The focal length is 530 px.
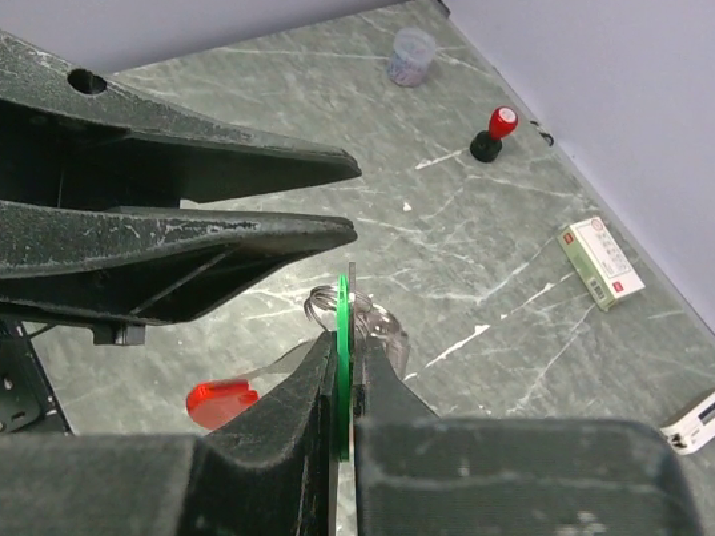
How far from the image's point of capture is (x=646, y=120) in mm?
669

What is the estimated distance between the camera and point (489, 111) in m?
0.78

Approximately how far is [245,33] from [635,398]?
2.339 feet

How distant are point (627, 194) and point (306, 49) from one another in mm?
502

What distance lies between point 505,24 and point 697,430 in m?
0.62

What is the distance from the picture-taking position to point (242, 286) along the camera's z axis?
0.18 meters

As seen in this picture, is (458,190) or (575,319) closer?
(575,319)

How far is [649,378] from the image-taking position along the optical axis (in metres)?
0.63

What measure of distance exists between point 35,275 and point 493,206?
630 mm

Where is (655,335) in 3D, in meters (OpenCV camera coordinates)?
(0.389, 0.088, 0.664)

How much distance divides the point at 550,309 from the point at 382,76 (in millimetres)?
403

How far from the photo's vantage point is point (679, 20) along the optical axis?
1.934ft

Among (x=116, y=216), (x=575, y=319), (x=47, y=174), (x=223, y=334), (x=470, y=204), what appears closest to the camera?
(x=116, y=216)

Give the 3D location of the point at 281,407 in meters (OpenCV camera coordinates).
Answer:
(-0.013, 0.024, 0.090)

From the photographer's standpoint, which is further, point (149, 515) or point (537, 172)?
point (537, 172)

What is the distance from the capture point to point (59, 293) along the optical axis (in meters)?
0.15

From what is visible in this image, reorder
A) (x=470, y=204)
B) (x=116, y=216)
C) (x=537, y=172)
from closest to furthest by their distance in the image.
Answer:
1. (x=116, y=216)
2. (x=470, y=204)
3. (x=537, y=172)

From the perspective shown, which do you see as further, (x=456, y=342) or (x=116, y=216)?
(x=456, y=342)

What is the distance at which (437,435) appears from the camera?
33mm

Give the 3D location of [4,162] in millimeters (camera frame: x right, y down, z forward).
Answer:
(-101, -30, 152)

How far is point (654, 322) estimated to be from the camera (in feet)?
2.21

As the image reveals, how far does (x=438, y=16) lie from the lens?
85.0 cm

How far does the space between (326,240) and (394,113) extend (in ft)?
2.00
